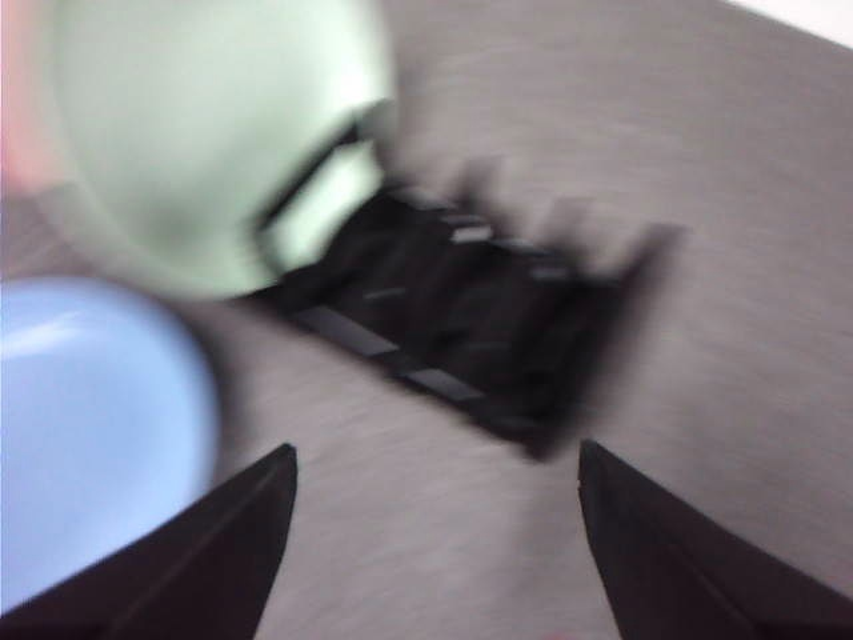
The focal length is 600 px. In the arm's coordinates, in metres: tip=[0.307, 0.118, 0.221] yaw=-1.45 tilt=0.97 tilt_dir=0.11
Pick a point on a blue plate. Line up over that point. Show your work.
Blue plate: at (108, 426)
Where the gripper would land: (427, 613)
Error right in the image ≈ -0.168 m
Error up in the image ≈ 0.085 m
Image right, in the arm's axes = (cos(yaw), sin(yaw)) = (cos(-1.45), sin(-1.45)) = (0.121, -0.993)
Image up, in the arm's axes = (-sin(yaw), cos(yaw)) = (0.993, 0.121)
Move = error right · image right + error up · image up = -0.168 · (0.121, -0.993) + 0.085 · (0.993, 0.121) = (0.064, 0.177) m
Target = tip + move = (0.307, 0.118) + (0.064, 0.177) = (0.371, 0.295) m
Distance to move = √(0.064² + 0.177²) = 0.188 m
Already lined up (within 0.02 m)? 0.188 ≥ 0.02, so no
